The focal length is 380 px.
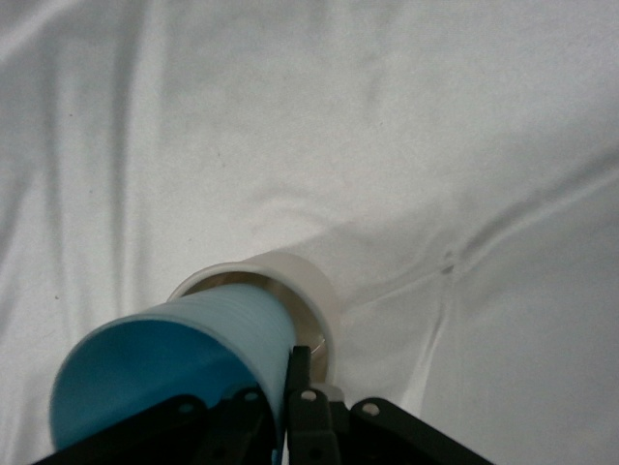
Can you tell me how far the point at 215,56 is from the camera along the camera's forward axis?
0.263m

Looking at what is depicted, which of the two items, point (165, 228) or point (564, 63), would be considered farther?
point (165, 228)

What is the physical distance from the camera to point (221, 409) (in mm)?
118

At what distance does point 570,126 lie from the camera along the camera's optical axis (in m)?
0.232

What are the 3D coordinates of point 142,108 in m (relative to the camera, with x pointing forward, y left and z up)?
(0.274, 0.125, 0.095)

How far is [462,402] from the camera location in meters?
0.255

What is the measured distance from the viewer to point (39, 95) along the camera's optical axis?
28.6 cm

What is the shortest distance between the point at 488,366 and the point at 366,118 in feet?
0.610

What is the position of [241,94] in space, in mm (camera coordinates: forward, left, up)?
(263, 50, 100)

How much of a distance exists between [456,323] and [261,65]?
0.221 m

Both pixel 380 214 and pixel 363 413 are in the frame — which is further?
pixel 380 214

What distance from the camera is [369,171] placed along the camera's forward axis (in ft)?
0.831

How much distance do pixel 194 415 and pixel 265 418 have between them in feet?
0.067

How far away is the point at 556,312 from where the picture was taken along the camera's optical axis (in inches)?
9.51

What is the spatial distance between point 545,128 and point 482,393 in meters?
0.179

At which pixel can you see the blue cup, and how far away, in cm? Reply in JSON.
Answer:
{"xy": [184, 354], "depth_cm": 19.3}

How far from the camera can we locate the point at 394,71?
246 mm
